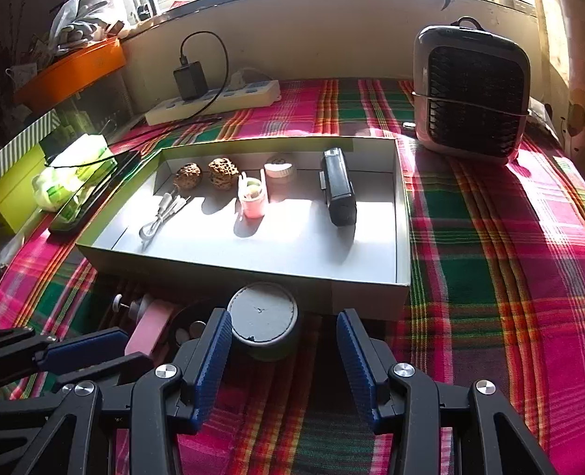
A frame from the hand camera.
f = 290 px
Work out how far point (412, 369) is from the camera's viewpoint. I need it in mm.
Estimated at 77 millimeters.
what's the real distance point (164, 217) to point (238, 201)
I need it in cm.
Approximately 7.0 centimeters.
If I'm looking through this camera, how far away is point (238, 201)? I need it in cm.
I'd say 24.3 centimeters.
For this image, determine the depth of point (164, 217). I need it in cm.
Roughly 23.8 centimeters from the viewpoint.
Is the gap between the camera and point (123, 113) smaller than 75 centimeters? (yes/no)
Yes.
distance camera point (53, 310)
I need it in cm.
Roughly 18.7 centimeters.
